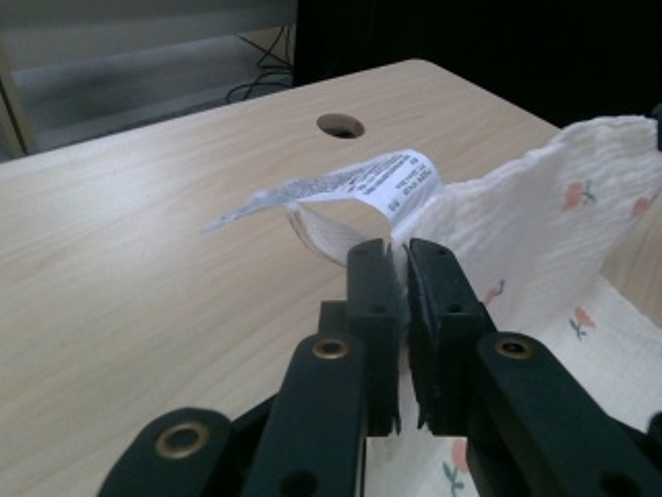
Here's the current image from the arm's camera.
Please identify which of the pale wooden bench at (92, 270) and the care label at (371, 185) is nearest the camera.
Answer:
the care label
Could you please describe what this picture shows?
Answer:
A black two-fingered gripper is holding a white cloth with a small pink and green print and a printed white label, above a pale wooden table.
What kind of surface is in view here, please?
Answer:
A pale wood-look tabletop
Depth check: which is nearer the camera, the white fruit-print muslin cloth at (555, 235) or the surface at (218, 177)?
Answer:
the white fruit-print muslin cloth at (555, 235)
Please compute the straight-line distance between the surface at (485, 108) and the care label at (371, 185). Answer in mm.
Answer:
around 483 millimetres
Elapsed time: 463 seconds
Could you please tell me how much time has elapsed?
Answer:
463 seconds
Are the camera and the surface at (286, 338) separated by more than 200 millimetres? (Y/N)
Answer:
Y
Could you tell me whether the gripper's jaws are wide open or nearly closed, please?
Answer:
Nearly closed
